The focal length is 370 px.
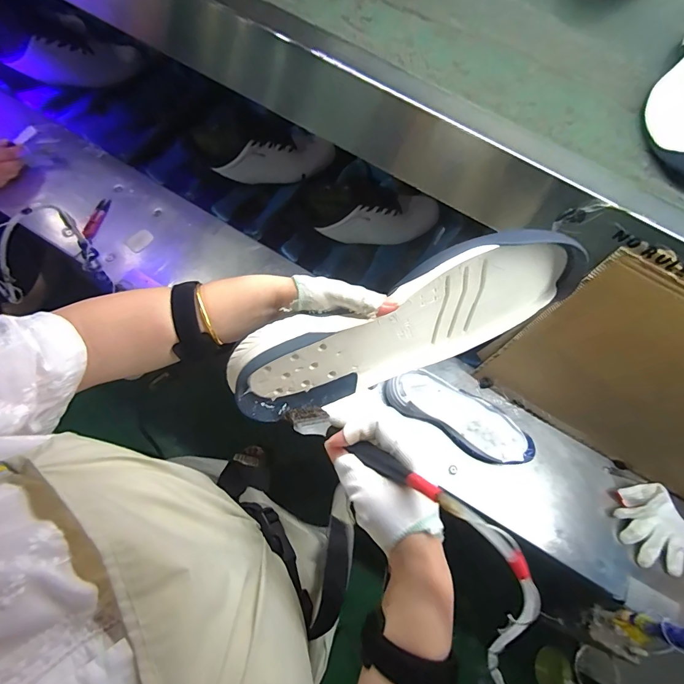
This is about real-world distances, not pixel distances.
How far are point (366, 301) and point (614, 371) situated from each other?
440mm

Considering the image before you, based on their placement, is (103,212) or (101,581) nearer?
(101,581)

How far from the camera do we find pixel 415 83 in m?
0.400

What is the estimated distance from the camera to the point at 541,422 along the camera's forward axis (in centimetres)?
71.8

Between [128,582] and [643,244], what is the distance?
50.5cm

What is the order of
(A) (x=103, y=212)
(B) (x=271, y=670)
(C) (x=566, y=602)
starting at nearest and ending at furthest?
1. (B) (x=271, y=670)
2. (C) (x=566, y=602)
3. (A) (x=103, y=212)

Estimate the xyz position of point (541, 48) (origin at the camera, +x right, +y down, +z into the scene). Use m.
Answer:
(0.238, -0.351, 0.445)

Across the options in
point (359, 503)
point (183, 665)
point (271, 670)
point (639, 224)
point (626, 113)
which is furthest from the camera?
point (626, 113)

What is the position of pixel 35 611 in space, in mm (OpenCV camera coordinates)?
(-140, 124, 171)

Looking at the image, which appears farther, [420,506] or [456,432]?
[456,432]

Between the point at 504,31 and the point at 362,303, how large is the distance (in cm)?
40.5

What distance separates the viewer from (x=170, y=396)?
933mm

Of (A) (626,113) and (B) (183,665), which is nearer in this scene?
(B) (183,665)

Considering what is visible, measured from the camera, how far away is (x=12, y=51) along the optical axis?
2.960 ft

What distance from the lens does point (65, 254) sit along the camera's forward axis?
2.447ft

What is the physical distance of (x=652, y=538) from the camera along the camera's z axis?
0.650 metres

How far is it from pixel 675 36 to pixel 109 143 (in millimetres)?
1187

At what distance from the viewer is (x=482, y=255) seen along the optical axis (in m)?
0.329

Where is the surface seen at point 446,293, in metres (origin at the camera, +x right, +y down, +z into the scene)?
(0.101, -0.047, 0.358)

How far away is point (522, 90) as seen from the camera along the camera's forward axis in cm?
41.2

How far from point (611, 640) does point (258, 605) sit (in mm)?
752

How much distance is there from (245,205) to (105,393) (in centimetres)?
53.9

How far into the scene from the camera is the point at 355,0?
44.9cm
